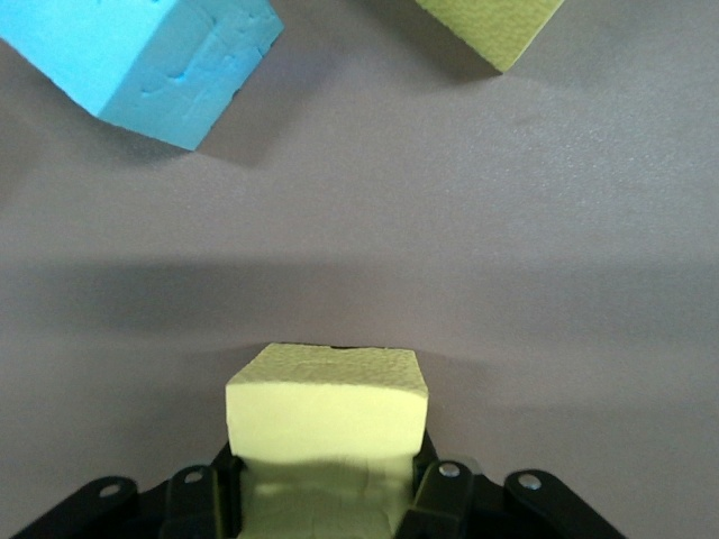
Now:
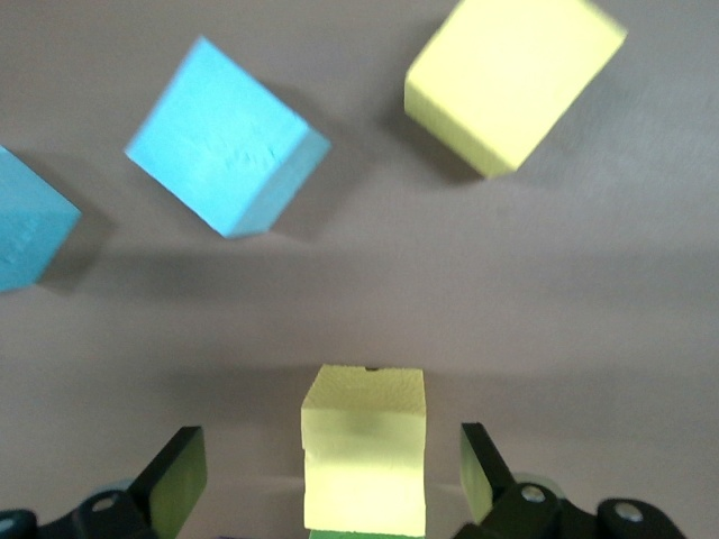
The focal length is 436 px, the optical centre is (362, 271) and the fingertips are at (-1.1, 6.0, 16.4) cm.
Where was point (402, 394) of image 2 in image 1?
[388, 371]
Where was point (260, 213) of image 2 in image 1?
[165, 98]
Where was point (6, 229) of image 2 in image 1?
out of view
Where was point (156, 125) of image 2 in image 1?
out of view
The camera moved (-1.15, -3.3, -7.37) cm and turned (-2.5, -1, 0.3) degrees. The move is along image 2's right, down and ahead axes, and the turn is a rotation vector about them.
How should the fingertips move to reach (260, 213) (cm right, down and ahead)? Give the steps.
Match in image 1: (165, 98)
Lens distortion: small
Without the rotation = (165, 98) rotated by (2.5, 1, -0.3) degrees = (170, 78)
Parallax in y = 78 − 213 = -135 px
Pixels from centre = 78 − 271 = -193 px
Depth = (focal length × move down − pixels from centre × move ahead) / parallax = (436 × (-3.3) − (-193) × (-7.37)) / (-135) = (-1438.8 − 1422.41) / (-135) = -2861.21 / (-135) = 21.2 cm
Right of the camera = (x − centre x) × depth / focal length = (260 − 362) × 21.2 / 436 = -5.0 cm
Down from the camera = (y − centre y) × depth / focal length = (213 − 271) × 21.2 / 436 = -2.8 cm
From the fingertips = (right, down, depth) − fingertips = (-5.0, -2.8, 21.2) − (-1.1, 6.0, 16.4) = (-3.9, -8.8, 4.8) cm
If I closed now, would that point be between the fingertips? no
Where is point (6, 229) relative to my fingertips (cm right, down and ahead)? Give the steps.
Match in image 1: out of view, so can't triangulate
Estimated depth ≈ 21.9 cm
Right of the camera ≈ -18.1 cm
Down from the camera ≈ -2.1 cm
From the fingertips = (right, down, depth) − fingertips = (-18.1, -2.1, 21.9) − (-1.1, 6.0, 16.4) = (-17.0, -8.1, 5.5) cm
If I closed now, would that point be between the fingertips? no
